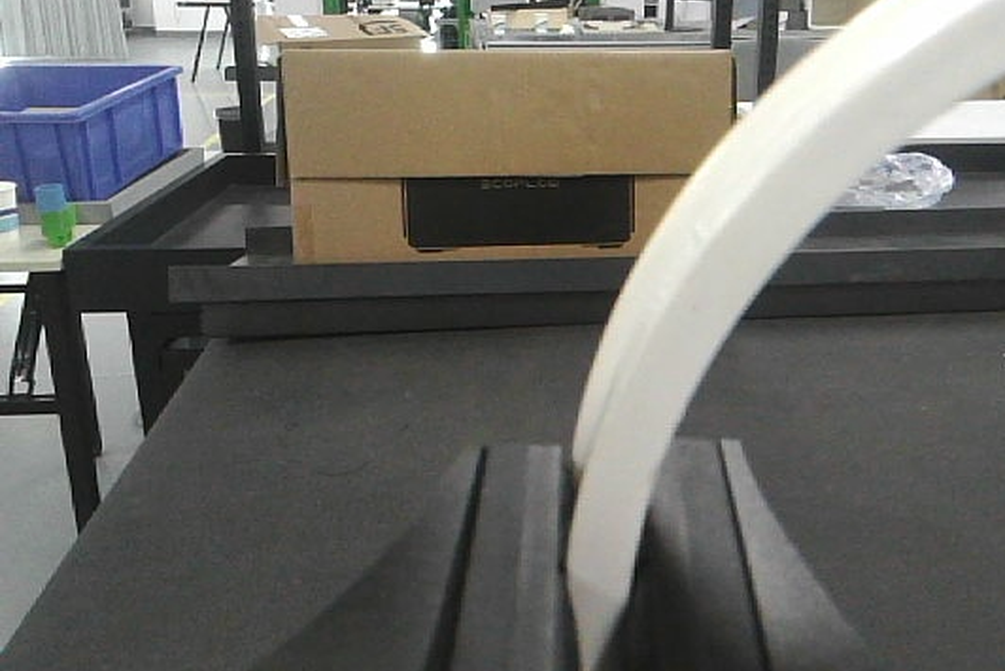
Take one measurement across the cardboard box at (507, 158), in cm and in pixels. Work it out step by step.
Actual size ≈ 21.2 cm
Endpoints: (507, 50), (507, 258)
Size in pixels = 258 − 50 = 208 px
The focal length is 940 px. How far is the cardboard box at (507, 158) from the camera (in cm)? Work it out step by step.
Distance from the camera = focal length × actual size / size in pixels = 940 × 21.2 / 208 = 95.8 cm
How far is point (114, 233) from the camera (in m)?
1.519
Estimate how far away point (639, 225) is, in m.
0.993
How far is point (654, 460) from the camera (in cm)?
8.4
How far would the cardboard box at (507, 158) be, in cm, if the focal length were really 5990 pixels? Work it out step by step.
Distance from the camera = focal length × actual size / size in pixels = 5990 × 21.2 / 208 = 610.5 cm
